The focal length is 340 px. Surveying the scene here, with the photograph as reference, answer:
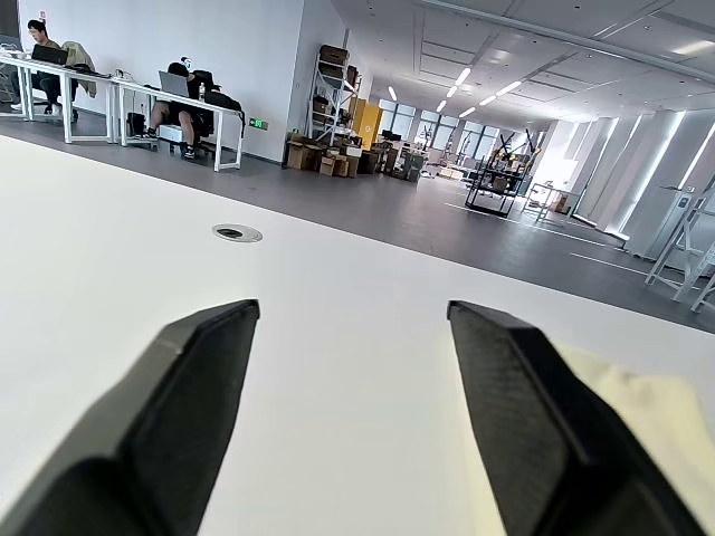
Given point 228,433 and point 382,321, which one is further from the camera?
point 382,321

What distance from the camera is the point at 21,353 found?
0.180 meters

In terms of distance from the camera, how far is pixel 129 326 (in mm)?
222

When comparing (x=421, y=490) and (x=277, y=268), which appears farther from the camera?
(x=277, y=268)

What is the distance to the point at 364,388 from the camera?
0.722ft

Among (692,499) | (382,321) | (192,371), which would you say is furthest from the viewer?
(382,321)

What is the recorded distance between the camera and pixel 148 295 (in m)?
0.258

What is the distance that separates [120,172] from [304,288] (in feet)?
1.390

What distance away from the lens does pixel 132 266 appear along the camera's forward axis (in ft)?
0.959

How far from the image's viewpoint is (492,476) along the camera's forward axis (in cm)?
7.7

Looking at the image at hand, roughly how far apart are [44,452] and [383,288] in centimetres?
29.0

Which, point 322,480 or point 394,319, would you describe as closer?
point 322,480

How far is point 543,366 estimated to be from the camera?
64 mm

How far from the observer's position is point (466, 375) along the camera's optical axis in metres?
0.093

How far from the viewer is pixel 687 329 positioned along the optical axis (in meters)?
0.457

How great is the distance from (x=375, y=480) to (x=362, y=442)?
0.021 metres

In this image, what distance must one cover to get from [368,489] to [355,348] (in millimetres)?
110

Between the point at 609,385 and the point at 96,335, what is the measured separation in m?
0.381

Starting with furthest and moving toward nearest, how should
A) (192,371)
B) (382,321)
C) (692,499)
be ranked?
(382,321), (692,499), (192,371)

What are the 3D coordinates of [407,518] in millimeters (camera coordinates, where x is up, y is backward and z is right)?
(-101, -149, 22)

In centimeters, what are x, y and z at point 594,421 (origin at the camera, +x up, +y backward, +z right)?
(-2.3, -5.8, 4.1)

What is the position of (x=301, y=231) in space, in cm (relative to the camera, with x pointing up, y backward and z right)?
(7.8, -47.6, -7.8)

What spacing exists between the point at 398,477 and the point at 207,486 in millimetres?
119
